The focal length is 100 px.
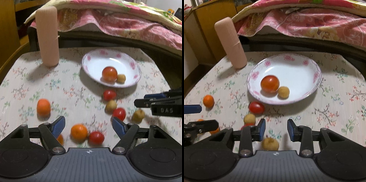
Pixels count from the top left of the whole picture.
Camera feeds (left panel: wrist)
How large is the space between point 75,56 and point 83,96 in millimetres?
177

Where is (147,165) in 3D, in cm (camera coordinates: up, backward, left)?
(-3.9, -3.9, -3.0)

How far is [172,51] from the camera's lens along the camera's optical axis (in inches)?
14.86

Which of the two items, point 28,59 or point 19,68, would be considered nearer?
point 19,68

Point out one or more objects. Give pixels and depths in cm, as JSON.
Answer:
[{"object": "plate", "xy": [89, 66], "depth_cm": 31.4}, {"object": "small red tomato", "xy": [96, 138], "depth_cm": 17.5}, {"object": "small tan fruit", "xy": [120, 78], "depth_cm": 27.7}, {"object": "orange", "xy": [79, 132], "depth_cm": 17.6}, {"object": "big tomato", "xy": [109, 74], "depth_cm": 26.3}]

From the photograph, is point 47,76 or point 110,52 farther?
point 110,52

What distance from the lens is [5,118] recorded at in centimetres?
18.3

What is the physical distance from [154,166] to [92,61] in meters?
0.324

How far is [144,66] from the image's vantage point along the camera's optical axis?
1.210 ft

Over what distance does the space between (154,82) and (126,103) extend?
0.156 metres

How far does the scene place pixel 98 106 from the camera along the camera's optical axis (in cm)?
24.4

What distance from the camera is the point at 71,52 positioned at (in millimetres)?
363

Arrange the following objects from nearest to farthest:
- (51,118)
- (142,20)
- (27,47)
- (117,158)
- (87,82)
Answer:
(117,158), (51,118), (87,82), (142,20), (27,47)

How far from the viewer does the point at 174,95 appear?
166mm

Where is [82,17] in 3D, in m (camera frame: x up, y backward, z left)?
(0.239, -0.276, 0.026)

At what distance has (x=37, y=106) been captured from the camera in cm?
19.0

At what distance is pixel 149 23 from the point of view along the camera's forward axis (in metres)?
0.322

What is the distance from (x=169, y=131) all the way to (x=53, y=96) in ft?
1.050
